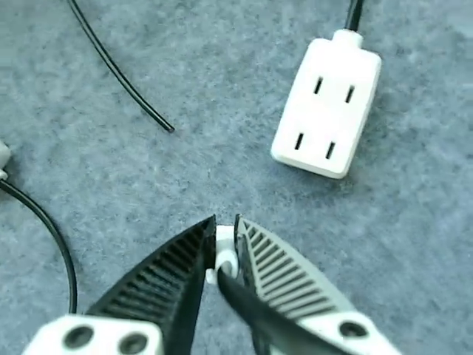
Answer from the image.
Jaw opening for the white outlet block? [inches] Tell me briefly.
Probably around 1.1 in.
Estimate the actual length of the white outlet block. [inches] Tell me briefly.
around 2.2 in
